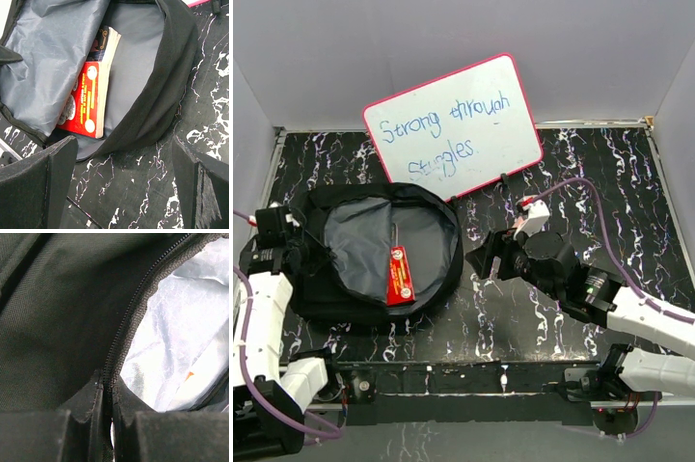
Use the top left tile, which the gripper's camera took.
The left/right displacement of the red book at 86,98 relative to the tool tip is 7.2 centimetres to the left.
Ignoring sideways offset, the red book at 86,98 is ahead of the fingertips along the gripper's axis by 17.4 centimetres.
